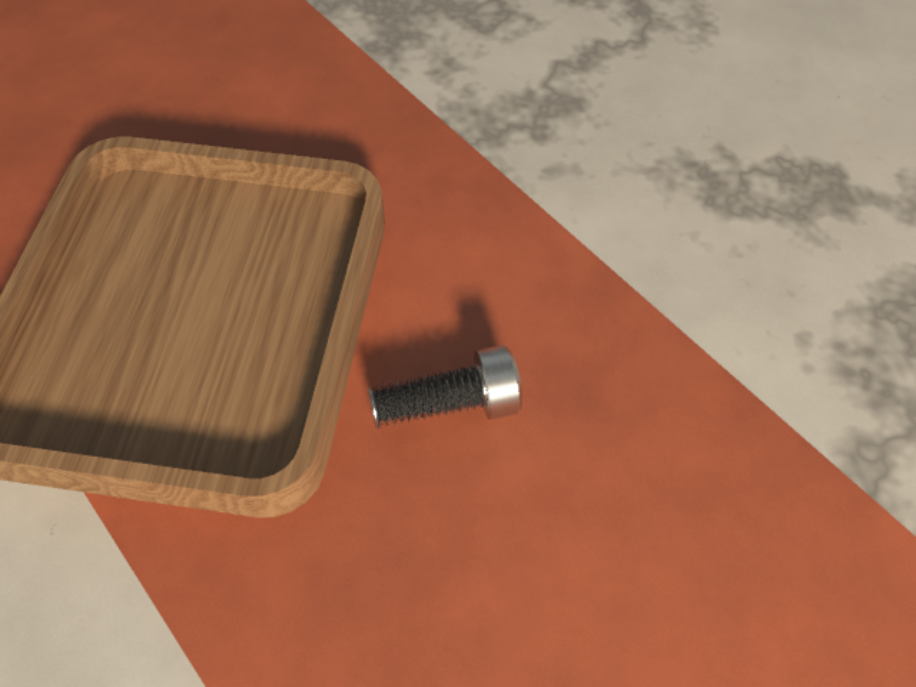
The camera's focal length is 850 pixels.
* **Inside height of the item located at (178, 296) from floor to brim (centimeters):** 1.6cm
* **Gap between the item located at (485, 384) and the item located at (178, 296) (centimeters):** 1.3cm
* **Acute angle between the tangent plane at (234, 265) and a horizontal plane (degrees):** 0 deg
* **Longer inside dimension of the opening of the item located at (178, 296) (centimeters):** 16.7cm
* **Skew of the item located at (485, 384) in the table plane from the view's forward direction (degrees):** 76 deg
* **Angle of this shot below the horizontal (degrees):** 58 deg
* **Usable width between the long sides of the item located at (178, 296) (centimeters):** 14.5cm
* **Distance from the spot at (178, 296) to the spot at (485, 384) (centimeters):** 15.7cm
